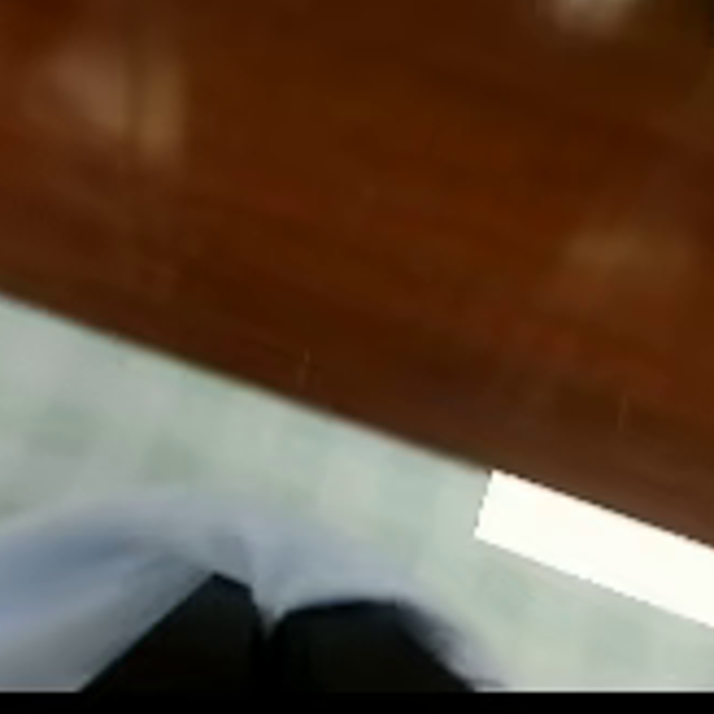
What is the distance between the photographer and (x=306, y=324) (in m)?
0.709

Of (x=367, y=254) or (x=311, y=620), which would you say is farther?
(x=367, y=254)

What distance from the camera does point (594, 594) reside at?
0.644 metres

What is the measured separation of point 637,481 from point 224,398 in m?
0.284

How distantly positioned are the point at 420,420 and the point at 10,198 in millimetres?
340

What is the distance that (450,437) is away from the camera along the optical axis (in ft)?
2.244

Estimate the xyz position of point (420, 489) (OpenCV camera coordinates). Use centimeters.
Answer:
(4.1, 8.7, 65.7)

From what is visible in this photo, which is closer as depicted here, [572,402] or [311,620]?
[311,620]

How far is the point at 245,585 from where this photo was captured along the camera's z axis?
0.170 metres

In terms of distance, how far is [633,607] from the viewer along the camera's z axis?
25.36 inches

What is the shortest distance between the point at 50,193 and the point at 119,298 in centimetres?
10.7

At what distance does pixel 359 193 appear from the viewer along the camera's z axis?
777 millimetres

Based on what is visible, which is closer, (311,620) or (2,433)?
(311,620)

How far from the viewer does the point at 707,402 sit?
2.414ft

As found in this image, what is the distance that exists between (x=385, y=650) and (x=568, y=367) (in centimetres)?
60.6

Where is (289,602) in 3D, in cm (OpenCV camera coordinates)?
(-1.2, 4.3, 17.1)

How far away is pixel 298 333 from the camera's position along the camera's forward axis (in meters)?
0.704

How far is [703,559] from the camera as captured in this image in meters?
0.669

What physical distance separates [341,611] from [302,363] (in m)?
0.537

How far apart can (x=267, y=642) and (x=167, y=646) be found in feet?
0.123

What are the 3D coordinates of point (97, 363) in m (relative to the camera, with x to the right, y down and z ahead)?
(-0.174, 0.004, 0.661)
